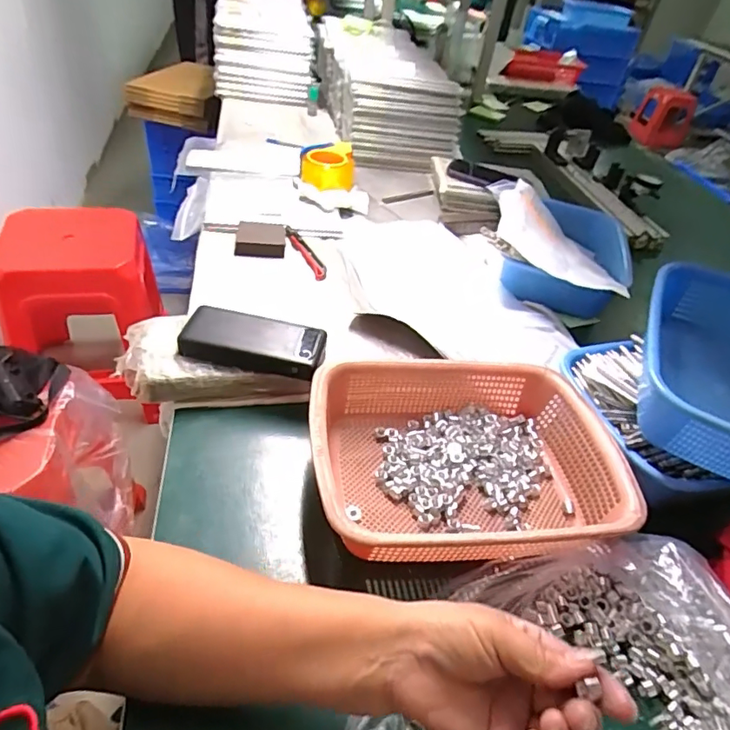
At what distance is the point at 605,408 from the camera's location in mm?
565

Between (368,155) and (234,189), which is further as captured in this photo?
(368,155)

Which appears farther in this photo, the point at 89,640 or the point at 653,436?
the point at 653,436

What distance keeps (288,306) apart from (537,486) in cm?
42.3

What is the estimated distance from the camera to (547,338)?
2.389 ft

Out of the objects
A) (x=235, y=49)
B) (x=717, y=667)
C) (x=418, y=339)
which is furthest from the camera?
(x=235, y=49)

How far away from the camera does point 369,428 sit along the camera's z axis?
1.878 ft

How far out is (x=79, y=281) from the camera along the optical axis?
1146mm

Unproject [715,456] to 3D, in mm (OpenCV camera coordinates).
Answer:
(325, 85, 481)

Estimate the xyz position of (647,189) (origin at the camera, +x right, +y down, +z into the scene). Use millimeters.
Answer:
(568, -352, 1040)

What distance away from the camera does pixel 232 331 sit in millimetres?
582

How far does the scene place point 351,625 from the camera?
12.64 inches

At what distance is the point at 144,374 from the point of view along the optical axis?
21.14 inches

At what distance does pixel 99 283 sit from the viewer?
1.164 meters

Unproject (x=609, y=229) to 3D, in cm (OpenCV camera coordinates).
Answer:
(43.1, -23.8, 91.2)

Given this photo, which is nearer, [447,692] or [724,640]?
[447,692]

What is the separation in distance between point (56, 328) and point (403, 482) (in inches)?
55.44

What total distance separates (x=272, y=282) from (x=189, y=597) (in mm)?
527

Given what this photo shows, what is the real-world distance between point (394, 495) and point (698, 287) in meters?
0.483

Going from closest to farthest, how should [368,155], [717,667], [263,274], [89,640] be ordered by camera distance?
[89,640], [717,667], [263,274], [368,155]

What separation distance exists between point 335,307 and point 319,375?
10.68 inches

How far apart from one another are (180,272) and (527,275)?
132.7 cm

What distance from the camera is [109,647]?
31.7 centimetres
